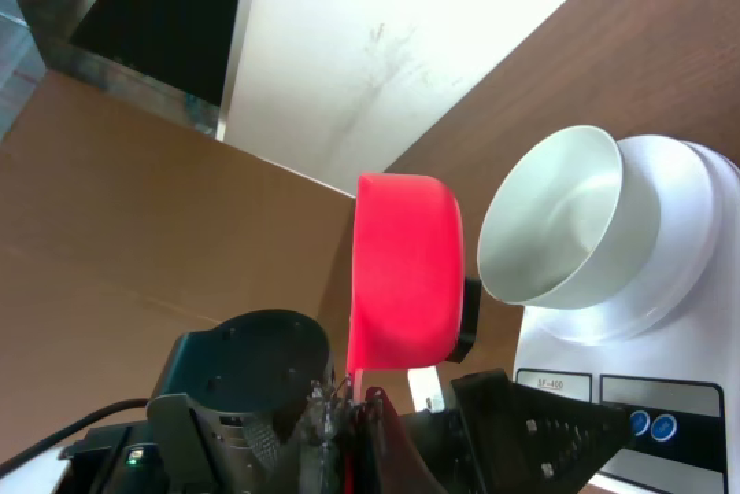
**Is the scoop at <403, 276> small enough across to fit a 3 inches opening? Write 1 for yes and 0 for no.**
1

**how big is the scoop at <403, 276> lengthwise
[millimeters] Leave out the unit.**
49

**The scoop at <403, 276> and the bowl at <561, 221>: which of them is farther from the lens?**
bowl

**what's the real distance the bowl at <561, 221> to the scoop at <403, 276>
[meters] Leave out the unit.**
0.259

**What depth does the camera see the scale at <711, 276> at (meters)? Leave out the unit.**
0.227

